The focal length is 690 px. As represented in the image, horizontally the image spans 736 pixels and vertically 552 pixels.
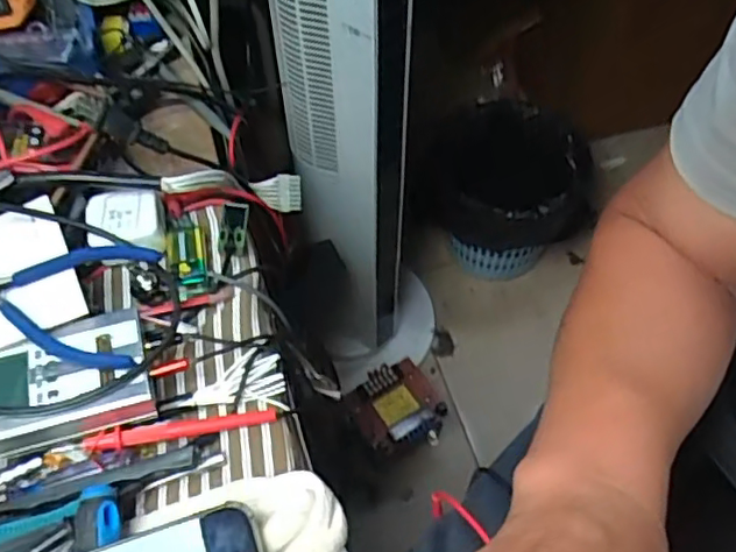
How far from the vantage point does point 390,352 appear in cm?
115.7

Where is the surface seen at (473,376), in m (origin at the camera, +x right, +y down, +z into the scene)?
(0.177, 0.169, 1.156)

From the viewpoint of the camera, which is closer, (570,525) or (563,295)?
(570,525)

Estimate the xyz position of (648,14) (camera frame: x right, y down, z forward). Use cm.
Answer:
(48.8, -45.6, 120.2)

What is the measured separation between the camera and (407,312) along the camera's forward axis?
3.932 ft

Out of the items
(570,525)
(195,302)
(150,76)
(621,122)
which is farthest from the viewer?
(621,122)

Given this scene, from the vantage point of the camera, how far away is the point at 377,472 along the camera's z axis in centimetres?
103.7

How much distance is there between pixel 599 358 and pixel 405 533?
770 mm

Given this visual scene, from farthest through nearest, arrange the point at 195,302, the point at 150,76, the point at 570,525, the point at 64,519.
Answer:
the point at 150,76, the point at 195,302, the point at 64,519, the point at 570,525

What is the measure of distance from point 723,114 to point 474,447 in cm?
85.2

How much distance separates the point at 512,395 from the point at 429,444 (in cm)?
16.6

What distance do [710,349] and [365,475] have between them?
74.4 centimetres

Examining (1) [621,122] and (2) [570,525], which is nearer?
(2) [570,525]

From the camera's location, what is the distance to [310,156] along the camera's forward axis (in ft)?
2.67

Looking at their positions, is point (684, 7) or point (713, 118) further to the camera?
point (684, 7)

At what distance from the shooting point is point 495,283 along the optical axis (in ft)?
4.06

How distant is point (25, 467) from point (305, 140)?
20.34 inches

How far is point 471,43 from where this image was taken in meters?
1.33

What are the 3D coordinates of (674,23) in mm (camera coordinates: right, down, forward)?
(547, -449, 1229)

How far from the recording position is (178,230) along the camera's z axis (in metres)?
0.47

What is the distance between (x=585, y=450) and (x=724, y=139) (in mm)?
160

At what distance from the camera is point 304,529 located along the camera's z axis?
0.36 m

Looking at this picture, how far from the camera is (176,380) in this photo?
42.4 cm
